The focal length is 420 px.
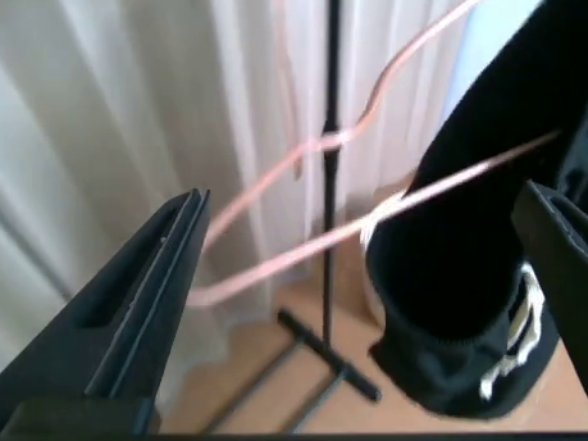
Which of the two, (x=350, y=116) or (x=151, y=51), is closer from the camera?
(x=151, y=51)

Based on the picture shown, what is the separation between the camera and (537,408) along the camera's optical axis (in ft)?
3.748

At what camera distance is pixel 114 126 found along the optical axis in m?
0.702

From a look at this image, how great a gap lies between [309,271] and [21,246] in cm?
95.7

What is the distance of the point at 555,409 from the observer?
113.5 cm

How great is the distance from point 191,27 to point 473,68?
45.65 inches

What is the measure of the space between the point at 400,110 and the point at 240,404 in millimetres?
1068

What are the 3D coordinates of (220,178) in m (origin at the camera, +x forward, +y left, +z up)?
(0.963, 0.162, 0.095)

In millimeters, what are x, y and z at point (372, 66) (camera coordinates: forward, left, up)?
(1152, -222, 435)

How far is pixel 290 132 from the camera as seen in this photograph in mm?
1056

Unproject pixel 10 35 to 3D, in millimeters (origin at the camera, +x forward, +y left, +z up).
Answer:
(570, 366, 241)

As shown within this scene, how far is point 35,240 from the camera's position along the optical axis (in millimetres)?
704

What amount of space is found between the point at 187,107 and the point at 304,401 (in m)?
0.878

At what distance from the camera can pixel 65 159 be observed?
0.735m

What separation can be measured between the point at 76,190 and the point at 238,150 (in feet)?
1.060

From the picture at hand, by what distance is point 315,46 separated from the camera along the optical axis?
943mm

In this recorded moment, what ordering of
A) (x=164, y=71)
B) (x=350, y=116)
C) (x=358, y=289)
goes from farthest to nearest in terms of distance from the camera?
1. (x=358, y=289)
2. (x=350, y=116)
3. (x=164, y=71)

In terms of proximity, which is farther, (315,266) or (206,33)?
(315,266)

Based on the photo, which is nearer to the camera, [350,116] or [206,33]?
[206,33]

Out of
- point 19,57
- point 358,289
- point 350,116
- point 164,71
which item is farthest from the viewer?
point 358,289

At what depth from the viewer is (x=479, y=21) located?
1364mm

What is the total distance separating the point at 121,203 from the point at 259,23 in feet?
1.460

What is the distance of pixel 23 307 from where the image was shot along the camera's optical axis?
2.494 ft
